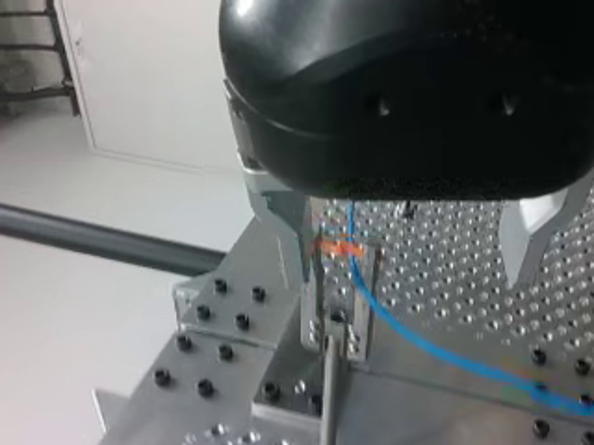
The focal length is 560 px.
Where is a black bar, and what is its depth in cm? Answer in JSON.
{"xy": [88, 241], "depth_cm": 52.0}
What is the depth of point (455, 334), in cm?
41.9
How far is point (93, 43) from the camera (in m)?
1.659
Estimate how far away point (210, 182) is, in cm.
182.5
